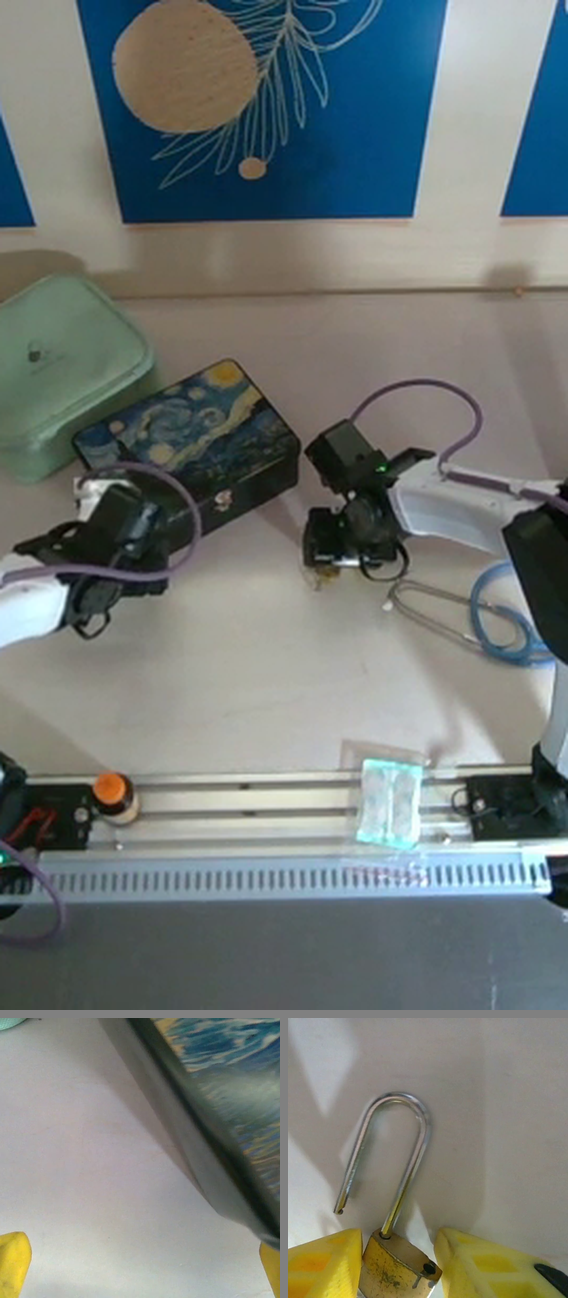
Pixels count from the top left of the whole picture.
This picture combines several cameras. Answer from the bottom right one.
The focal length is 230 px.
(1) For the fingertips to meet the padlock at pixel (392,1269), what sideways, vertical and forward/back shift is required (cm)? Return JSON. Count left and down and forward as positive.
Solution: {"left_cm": 0.4, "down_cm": 0.1, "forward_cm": -1.3}
